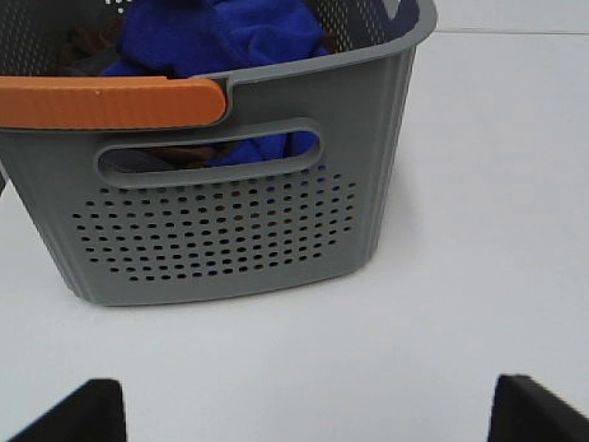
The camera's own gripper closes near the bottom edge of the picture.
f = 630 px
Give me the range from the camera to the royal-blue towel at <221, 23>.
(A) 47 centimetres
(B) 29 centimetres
(A) 47 centimetres
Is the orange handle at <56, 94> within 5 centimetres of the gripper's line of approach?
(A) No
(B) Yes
(A) No
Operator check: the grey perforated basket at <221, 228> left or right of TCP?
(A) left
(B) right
(A) left
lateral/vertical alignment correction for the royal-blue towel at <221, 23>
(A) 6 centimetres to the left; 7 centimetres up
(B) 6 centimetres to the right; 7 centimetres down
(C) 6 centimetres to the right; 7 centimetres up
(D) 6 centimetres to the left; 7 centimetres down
(A) 6 centimetres to the left; 7 centimetres up
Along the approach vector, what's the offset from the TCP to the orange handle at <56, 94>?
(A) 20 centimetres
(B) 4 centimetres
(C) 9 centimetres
(A) 20 centimetres
